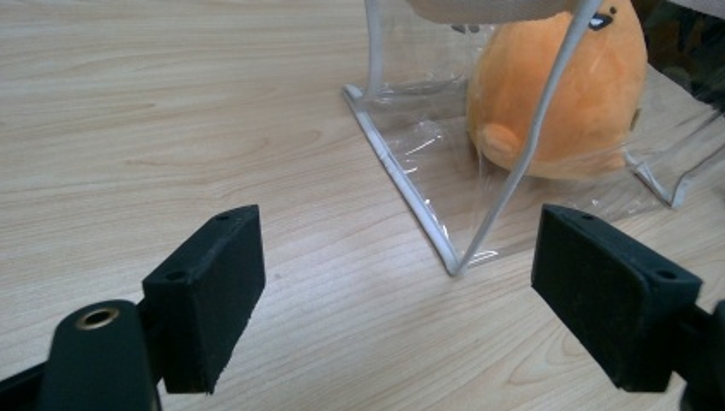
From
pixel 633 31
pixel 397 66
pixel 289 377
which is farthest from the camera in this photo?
pixel 397 66

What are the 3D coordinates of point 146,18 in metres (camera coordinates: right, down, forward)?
(-0.208, -0.181, 0.357)

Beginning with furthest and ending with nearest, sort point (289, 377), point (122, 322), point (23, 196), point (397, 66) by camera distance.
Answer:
point (397, 66), point (23, 196), point (289, 377), point (122, 322)

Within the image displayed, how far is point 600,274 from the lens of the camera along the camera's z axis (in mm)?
74

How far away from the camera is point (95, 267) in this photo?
20.7 centimetres

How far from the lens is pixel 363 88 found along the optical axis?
356 mm

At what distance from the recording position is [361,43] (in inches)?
15.93

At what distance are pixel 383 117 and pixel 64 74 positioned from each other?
0.26 m

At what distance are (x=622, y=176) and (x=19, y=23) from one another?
21.81 inches

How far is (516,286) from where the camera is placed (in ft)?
0.84

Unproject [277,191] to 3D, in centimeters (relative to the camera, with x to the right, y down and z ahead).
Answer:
(-6.0, -1.0, 26.3)

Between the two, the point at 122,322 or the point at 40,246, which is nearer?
the point at 122,322

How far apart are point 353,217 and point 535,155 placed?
137 millimetres

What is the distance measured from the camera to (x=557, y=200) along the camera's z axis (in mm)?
314

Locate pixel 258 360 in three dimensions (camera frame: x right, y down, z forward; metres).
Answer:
(-0.055, 0.081, 0.195)

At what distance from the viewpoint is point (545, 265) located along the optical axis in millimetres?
93

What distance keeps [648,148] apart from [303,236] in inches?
14.71

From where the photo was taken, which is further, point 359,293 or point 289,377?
point 359,293

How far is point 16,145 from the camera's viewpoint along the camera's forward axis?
24.4 cm

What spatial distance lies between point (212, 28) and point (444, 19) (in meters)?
0.26

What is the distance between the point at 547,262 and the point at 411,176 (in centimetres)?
20.9

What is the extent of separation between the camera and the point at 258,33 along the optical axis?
37.9 centimetres

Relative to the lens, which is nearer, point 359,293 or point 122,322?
point 122,322
